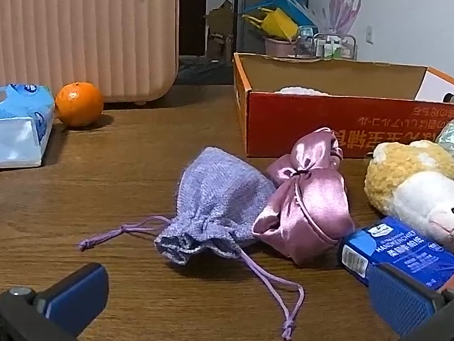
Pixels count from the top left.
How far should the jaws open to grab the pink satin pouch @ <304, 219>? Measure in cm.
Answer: About 6.6 cm
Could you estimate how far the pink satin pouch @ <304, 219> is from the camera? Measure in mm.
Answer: About 252 mm
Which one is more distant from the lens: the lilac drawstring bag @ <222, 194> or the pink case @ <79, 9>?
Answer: The pink case
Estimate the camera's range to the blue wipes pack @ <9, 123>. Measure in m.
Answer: About 0.357 m
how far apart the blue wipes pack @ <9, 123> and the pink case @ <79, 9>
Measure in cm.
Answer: About 20.9 cm
